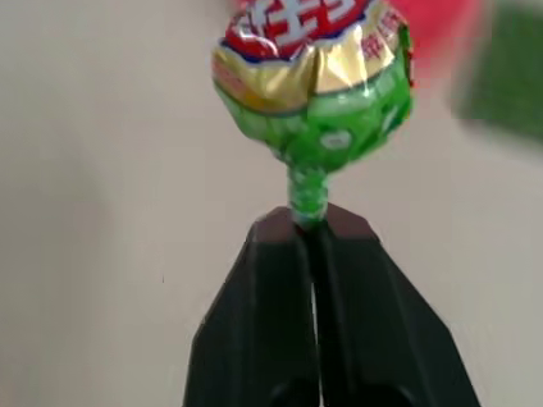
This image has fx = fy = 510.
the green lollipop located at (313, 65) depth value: 3 inches
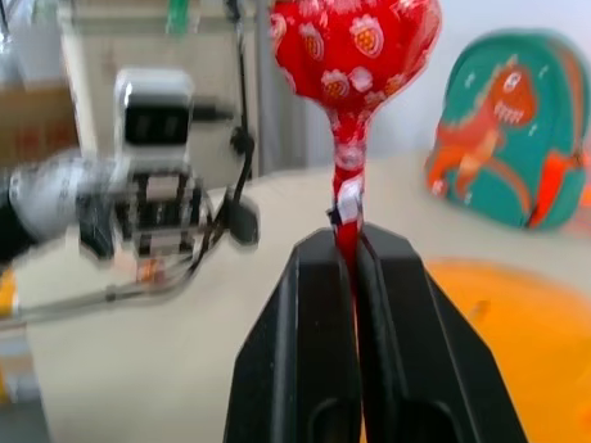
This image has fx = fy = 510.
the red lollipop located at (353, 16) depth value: 4 inches
